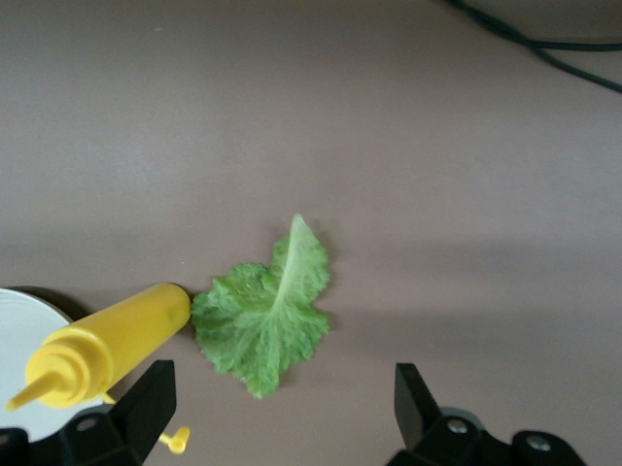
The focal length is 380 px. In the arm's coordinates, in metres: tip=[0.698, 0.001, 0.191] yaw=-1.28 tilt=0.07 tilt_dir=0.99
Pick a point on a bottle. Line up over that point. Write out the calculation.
Bottle: pixel (93, 351)
Going straight down, the gripper lands at: (307, 290)
Offset right in the image: about -0.120 m
Offset up in the image: about -0.011 m
Image right, in the arm's axes = (cos(yaw), sin(yaw)) = (cos(-1.28), sin(-1.28)) = (0.287, -0.958)
Image up, in the arm's axes = (-sin(yaw), cos(yaw)) = (0.958, 0.287)
Move = offset right * image right + offset up * image up = -0.120 * (0.287, -0.958) + (-0.011) * (0.958, 0.287) = (-0.045, 0.112) m
Target = tip + move = (0.698, 0.001) + (-0.045, 0.112) = (0.653, 0.113) m
Length of the move = sqrt((-0.045)^2 + 0.112^2) = 0.121 m
Lined up to begin with (within 0.02 m)? 0.121 >= 0.02, so no
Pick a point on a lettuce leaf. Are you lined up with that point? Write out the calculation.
Lettuce leaf: pixel (258, 324)
Going straight down, the gripper lands at: (307, 290)
Offset right in the image: about -0.046 m
Offset up in the image: about -0.032 m
Image right, in the arm's axes = (cos(yaw), sin(yaw)) = (cos(-1.28), sin(-1.28)) = (0.287, -0.958)
Image up, in the arm's axes = (-sin(yaw), cos(yaw)) = (0.958, 0.287)
Move = offset right * image right + offset up * image up = -0.046 * (0.287, -0.958) + (-0.032) * (0.958, 0.287) = (-0.044, 0.035) m
Target = tip + move = (0.698, 0.001) + (-0.044, 0.035) = (0.654, 0.036) m
Length of the move = sqrt((-0.044)^2 + 0.035^2) = 0.056 m
Lined up (within 0.02 m)? 0.056 >= 0.02, so no
